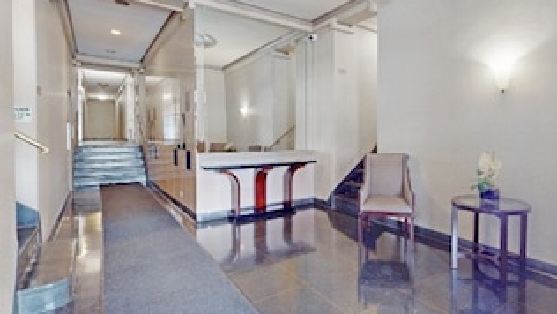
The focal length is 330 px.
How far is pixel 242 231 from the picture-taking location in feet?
14.3

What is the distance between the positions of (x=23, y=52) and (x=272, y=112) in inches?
157

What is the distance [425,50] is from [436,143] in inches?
44.4

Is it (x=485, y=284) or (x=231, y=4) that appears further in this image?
(x=231, y=4)

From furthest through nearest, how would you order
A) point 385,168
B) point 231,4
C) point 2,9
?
point 231,4
point 385,168
point 2,9

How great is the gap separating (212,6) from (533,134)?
4209 millimetres

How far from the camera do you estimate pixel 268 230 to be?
4371 mm

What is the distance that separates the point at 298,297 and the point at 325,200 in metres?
2.92

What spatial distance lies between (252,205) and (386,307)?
310 cm

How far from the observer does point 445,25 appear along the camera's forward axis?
3.37 m

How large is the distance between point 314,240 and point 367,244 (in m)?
0.61

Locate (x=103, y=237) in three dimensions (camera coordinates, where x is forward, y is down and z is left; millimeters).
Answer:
(4257, 890, 1866)

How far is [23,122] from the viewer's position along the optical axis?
3.41 metres

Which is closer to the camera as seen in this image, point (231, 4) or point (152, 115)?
point (231, 4)

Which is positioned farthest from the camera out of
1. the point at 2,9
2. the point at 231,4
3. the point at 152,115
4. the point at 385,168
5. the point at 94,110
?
the point at 94,110

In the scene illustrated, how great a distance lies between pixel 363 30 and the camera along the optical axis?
17.3 feet

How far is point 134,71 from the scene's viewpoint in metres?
9.95

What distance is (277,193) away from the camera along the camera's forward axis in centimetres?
542

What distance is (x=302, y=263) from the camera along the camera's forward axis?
3213mm

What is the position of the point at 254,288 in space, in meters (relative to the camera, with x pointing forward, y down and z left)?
(2.79, 1.05, 0.12)

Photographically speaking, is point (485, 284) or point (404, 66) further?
point (404, 66)

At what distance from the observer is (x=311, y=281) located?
9.27ft

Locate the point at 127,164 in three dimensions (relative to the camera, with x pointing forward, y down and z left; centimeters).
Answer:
(865, 14, 331)
